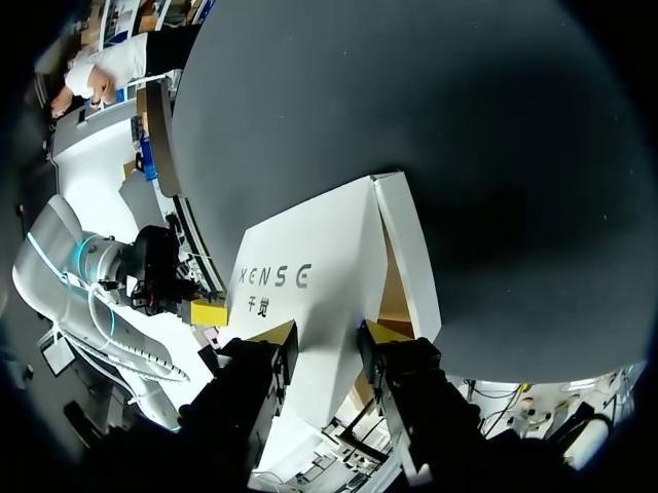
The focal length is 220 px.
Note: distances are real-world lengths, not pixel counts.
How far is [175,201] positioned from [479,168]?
148.1 centimetres

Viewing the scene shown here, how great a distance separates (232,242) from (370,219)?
393 mm

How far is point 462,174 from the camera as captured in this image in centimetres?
11.4

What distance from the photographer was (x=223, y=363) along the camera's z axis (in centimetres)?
6.6

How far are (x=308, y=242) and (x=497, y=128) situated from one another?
15.0cm

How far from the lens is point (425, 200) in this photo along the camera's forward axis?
0.458 feet

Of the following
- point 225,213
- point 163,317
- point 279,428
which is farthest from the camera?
point 279,428

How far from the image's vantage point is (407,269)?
13.0 centimetres

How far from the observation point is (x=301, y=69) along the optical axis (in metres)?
0.15

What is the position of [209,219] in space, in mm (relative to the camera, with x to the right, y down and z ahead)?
(-325, -74, 508)

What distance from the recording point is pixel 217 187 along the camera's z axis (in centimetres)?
38.6

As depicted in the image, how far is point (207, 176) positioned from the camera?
0.41m

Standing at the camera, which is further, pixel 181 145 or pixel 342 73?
pixel 181 145

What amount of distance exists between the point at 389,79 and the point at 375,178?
77 millimetres

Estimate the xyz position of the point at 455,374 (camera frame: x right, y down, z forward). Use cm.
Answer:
(13.4, 13.7, 17.5)

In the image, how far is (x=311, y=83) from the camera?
0.504 ft

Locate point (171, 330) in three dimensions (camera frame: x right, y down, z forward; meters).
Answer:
(-2.362, 1.227, 2.373)

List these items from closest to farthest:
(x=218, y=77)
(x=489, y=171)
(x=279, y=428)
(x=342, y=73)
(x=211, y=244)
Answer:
(x=489, y=171)
(x=342, y=73)
(x=218, y=77)
(x=211, y=244)
(x=279, y=428)

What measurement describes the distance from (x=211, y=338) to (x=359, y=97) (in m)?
3.48

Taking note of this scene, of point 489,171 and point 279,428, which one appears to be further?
point 279,428

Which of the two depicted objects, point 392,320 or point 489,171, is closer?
point 489,171

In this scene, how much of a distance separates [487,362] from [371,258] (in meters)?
0.16

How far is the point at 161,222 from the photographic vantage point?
2.19 meters
